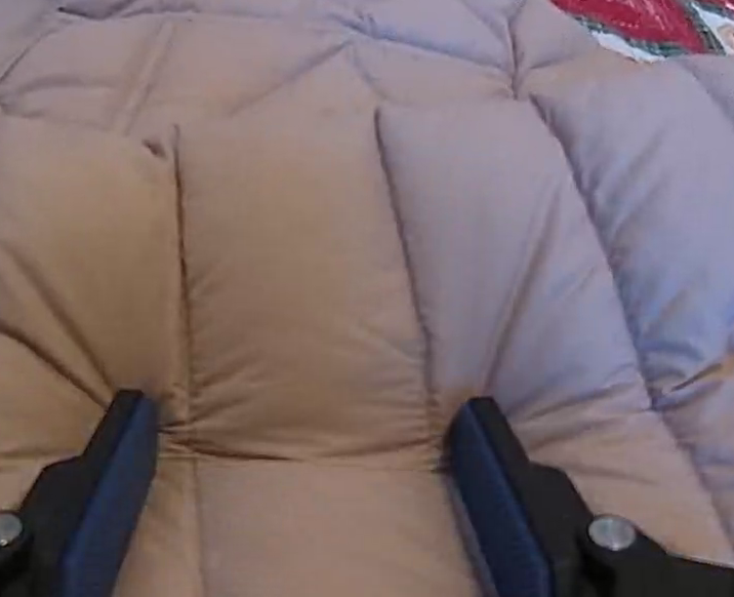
Prompt: Is the spot at 670,170 further away from the camera than the spot at 479,12?
Response: No

Prompt: How far from the camera would you say the spot at 379,525 is in centimetres? A rough figure will do.
Response: 9

Prompt: Please estimate how far the spot at 535,10 lies from the spot at 730,313. (in centimetres) A rough figure will do.
Response: 14

Prompt: Quick one: depth of the spot at 535,10 in centimetres? A rough figure will do.
Response: 21

Prompt: For the log: distance between the spot at 379,525 and the spot at 479,12 in centimetres? A rough figure will do.
Response: 17

